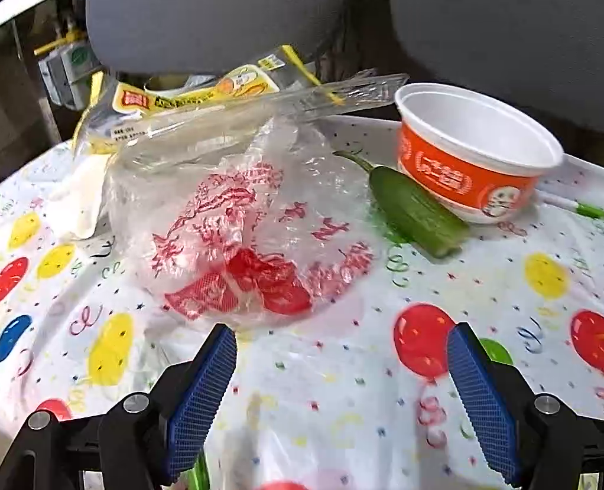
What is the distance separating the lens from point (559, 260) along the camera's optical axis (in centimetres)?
23.3

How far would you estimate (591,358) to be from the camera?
0.549ft

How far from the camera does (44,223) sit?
293mm

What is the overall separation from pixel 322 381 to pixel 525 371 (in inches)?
4.55

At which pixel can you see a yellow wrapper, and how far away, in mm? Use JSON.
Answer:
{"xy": [194, 94], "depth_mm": 269}

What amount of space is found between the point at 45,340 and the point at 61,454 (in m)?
0.177

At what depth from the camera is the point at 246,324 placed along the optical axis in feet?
0.645

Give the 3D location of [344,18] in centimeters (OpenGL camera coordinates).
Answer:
(3.5, 20.8, -28.8)

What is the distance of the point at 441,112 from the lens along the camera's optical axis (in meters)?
0.292

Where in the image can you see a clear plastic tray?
(241, 118)

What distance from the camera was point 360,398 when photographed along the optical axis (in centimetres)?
16.6

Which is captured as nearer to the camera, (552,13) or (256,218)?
(256,218)

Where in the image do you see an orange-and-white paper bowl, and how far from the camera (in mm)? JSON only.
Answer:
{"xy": [477, 153], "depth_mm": 205}

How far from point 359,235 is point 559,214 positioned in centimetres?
20.4

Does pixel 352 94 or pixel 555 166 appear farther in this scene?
pixel 352 94

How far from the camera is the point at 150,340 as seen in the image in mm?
180

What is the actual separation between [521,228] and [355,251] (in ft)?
0.502

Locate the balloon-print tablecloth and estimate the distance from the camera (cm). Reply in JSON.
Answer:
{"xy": [542, 366], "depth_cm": 17.0}

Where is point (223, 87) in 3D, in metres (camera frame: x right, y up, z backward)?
(-0.065, 0.125, -0.269)

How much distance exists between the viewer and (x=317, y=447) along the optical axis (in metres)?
0.149
